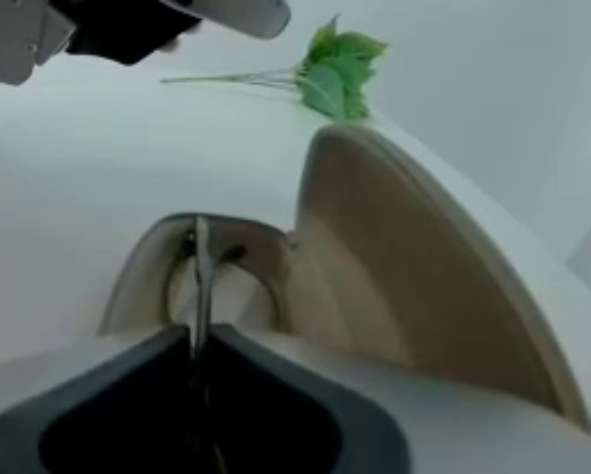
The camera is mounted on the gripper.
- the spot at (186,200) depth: 22cm
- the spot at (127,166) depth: 23cm
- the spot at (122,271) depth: 16cm
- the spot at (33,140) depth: 21cm
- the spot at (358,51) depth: 43cm
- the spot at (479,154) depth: 64cm
